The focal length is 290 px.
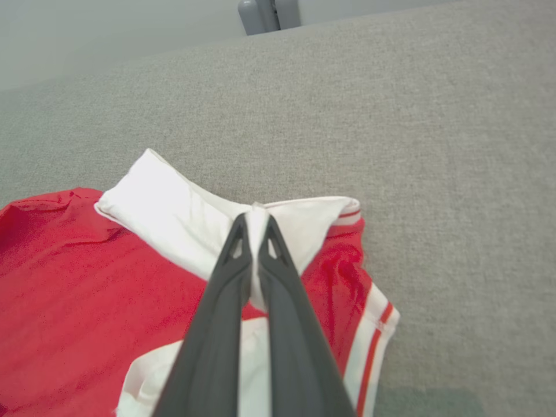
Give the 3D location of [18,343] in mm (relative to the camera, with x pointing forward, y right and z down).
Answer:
(200, -200, 105)

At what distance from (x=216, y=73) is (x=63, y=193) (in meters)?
0.172

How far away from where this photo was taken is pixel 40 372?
18.8cm

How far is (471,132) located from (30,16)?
83.1 centimetres

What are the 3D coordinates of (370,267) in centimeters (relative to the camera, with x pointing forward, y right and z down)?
(16.9, 5.3, 3.4)

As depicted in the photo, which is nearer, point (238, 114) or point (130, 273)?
point (130, 273)

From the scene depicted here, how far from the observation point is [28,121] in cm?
31.7

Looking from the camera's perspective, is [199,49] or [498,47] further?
[199,49]

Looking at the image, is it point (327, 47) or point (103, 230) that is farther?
point (327, 47)

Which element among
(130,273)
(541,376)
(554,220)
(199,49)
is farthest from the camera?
(199,49)

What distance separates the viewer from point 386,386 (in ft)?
0.489

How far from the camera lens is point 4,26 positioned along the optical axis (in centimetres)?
57.0

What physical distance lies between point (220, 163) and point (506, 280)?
0.192 m

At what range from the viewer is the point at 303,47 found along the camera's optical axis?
0.259m

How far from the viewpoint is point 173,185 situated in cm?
14.3

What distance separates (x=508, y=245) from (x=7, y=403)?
0.347 m

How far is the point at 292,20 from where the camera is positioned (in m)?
0.525

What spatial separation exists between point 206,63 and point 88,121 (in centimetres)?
13.9

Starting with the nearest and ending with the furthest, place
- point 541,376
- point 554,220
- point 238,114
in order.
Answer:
point 541,376, point 554,220, point 238,114

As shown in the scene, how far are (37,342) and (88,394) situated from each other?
2.45 inches

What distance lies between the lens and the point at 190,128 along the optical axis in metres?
0.241

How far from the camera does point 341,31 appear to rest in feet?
0.846

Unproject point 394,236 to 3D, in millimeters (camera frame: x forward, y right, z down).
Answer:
(173, 69, 17)
